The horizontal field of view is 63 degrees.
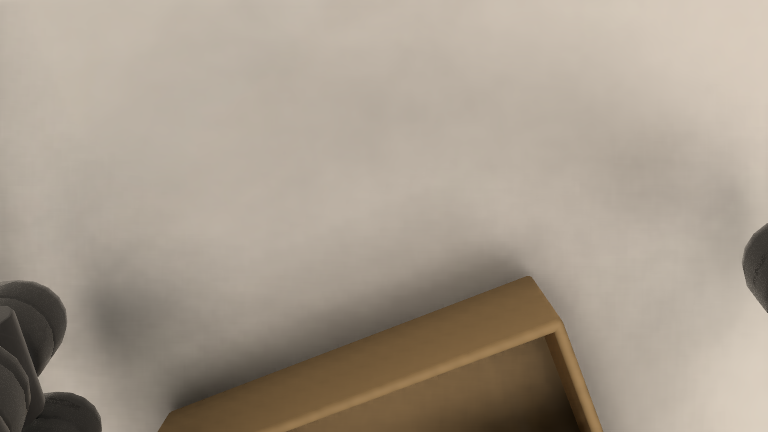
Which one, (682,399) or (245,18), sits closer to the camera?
(245,18)

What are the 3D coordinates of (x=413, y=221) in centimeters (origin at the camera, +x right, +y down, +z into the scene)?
(0.9, 0.2, 18.3)

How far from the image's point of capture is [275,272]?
187 millimetres

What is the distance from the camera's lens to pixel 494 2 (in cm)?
16.9

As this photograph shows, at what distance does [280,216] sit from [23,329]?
7.3 centimetres

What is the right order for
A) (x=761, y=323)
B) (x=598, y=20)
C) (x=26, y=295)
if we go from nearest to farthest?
(x=26, y=295) < (x=598, y=20) < (x=761, y=323)

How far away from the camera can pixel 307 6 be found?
0.556ft

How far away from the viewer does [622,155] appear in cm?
17.9

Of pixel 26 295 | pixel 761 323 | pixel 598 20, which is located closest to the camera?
pixel 26 295

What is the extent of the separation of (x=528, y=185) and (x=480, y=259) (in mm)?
26

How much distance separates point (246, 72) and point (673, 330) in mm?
147

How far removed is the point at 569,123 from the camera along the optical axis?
0.18m

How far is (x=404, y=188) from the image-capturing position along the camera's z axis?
181 millimetres

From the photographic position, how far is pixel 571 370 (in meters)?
0.16

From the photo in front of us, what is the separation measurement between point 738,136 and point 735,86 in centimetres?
1.4

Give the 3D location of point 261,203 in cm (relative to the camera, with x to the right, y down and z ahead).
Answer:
(-3.5, -0.4, 18.2)

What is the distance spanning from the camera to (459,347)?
6.30 inches

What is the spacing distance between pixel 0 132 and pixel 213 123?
6.0cm

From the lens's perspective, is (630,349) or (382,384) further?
(630,349)

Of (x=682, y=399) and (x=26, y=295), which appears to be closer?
(x=26, y=295)

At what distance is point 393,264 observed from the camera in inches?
7.33

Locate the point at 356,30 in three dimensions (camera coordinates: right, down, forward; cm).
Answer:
(-0.7, -5.0, 17.1)

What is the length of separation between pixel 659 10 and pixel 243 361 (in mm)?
156
